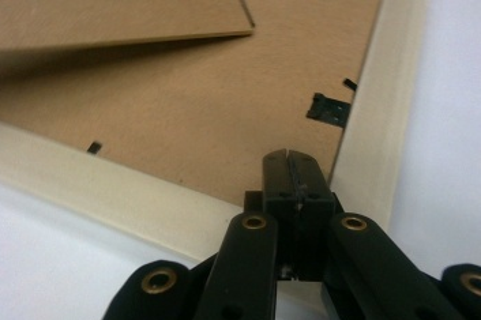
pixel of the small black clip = (326, 110)
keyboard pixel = Not in frame
